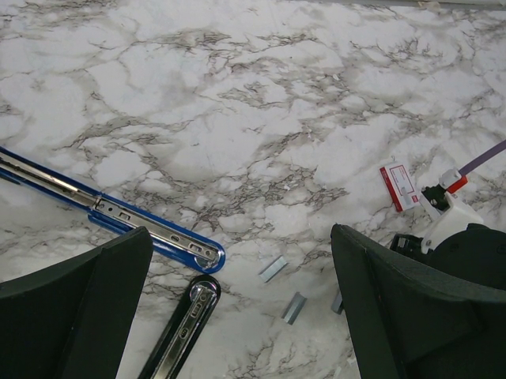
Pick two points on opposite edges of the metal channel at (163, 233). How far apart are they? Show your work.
True span ≈ 13.7 cm
Edge pixels: (96, 201), (218, 259)
Apparent span = √((218 − 96)² + (259 − 201)²) = 135 px
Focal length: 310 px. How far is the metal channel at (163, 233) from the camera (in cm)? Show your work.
Depth = focal length × true span / apparent span = 310 × 13.7 / 135 = 31.5 cm
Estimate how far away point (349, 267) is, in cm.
12.4
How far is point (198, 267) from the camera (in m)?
0.34
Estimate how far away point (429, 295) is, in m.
0.07
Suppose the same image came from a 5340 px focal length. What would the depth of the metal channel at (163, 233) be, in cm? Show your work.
Depth = focal length × true span / apparent span = 5340 × 13.7 / 135 = 541.9 cm
